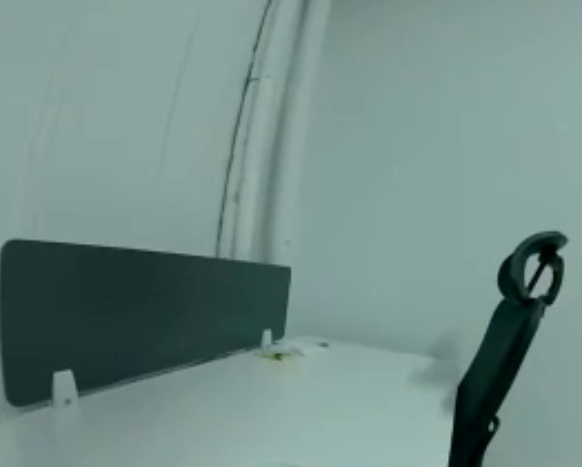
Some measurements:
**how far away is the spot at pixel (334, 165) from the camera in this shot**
around 1.284 meters

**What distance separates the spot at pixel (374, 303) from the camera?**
around 1.163 meters

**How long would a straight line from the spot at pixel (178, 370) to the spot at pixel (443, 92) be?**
around 1.253 meters

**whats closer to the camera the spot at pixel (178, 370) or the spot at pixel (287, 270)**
the spot at pixel (178, 370)

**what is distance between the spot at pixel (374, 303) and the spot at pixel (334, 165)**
around 0.535 meters

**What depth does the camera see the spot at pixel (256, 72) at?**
around 1.078 meters

